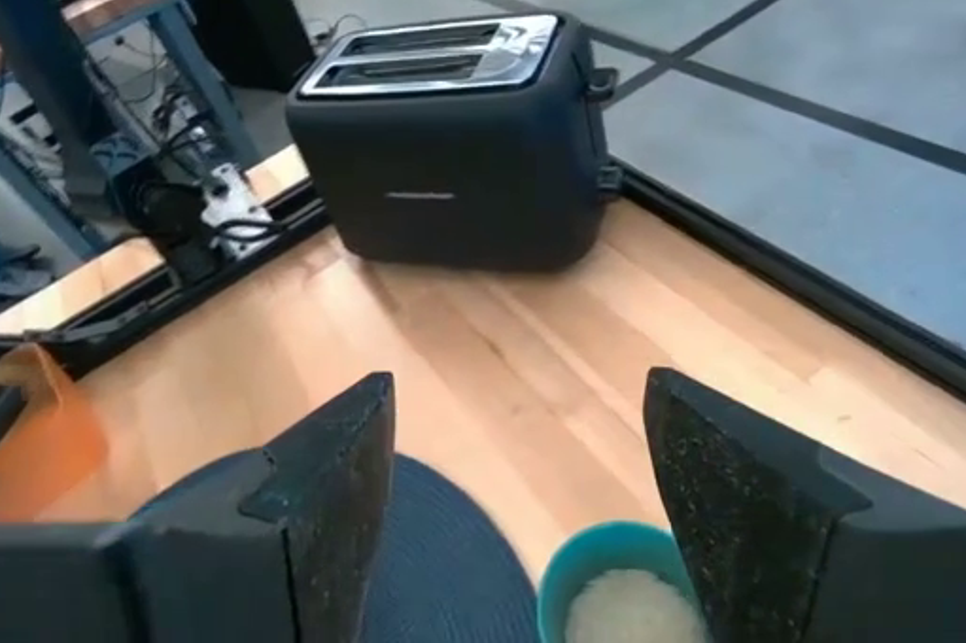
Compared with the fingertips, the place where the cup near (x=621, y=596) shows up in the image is lower.
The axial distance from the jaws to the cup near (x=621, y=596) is 142mm.
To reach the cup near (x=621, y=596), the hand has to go right.
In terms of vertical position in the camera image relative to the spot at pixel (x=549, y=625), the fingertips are further up.
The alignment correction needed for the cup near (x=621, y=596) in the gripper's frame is 73mm right and 194mm down.
